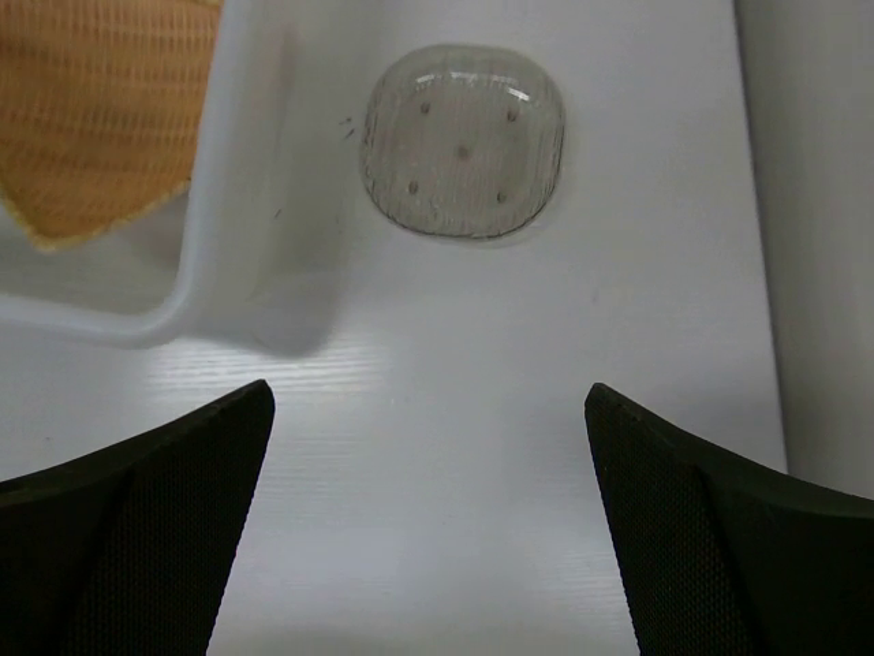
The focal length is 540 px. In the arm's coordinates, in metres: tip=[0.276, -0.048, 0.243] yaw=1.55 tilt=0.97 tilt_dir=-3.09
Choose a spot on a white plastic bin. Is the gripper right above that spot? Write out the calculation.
White plastic bin: at (131, 287)
Where the gripper would land: (475, 381)
Error right in the picture: about -0.261 m
Error up in the picture: about 0.069 m
Picture right, in the arm's axes = (cos(yaw), sin(yaw)) = (cos(1.55), sin(1.55)) = (0.021, 1.000)
Picture up, in the arm's axes = (-sin(yaw), cos(yaw)) = (-1.000, 0.021)
Move = error right * picture right + error up * picture up = -0.261 * (0.021, 1.000) + 0.069 * (-1.000, 0.021) = (-0.074, -0.260) m
Target = tip + move = (0.276, -0.048) + (-0.074, -0.260) = (0.202, -0.308) m
Length of the move = sqrt((-0.074)^2 + (-0.260)^2) = 0.270 m
Lined up (within 0.02 m)? 0.270 >= 0.02, so no
